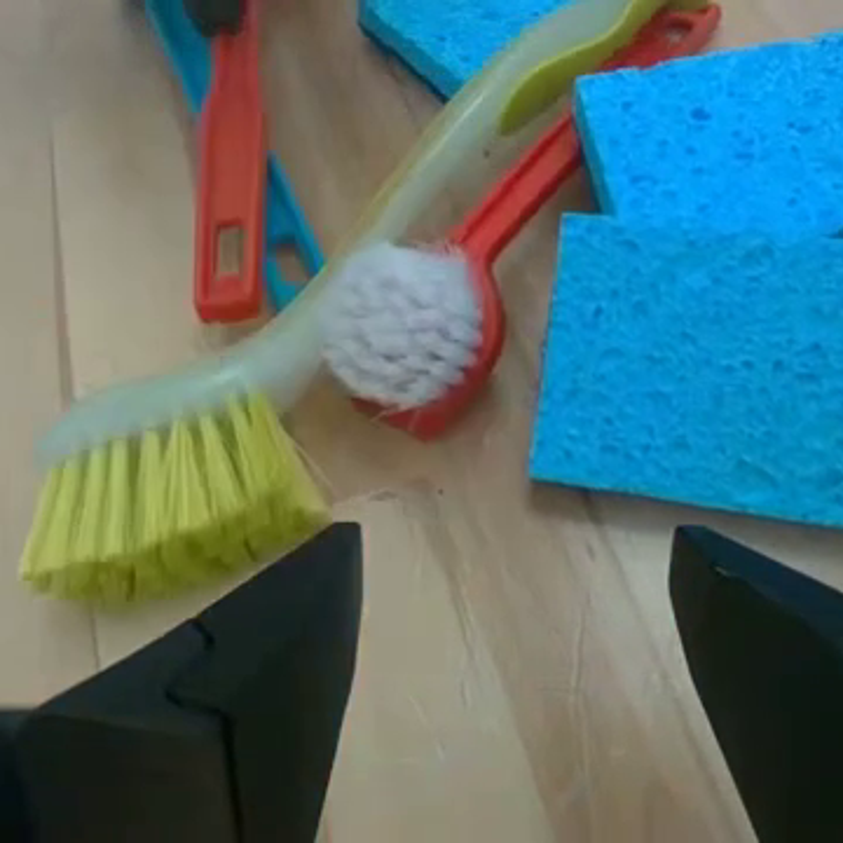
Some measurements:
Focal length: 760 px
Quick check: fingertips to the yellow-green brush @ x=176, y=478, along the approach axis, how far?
About 2.6 inches.
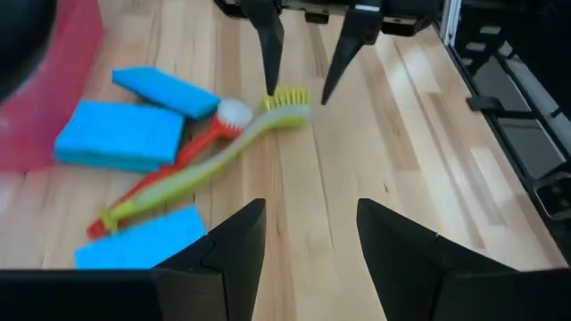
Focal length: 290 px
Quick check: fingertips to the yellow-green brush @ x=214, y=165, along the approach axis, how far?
About 7.1 inches.
